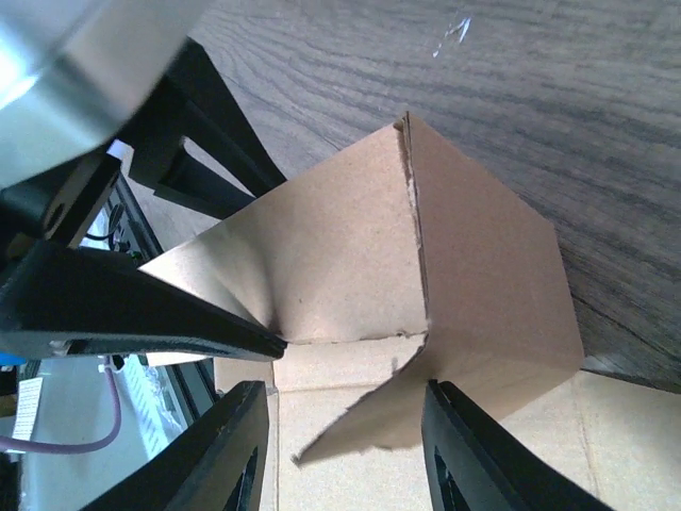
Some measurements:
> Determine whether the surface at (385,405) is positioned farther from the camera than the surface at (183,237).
No
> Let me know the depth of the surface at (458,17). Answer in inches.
About 8.3 inches
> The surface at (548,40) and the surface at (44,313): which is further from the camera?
The surface at (548,40)
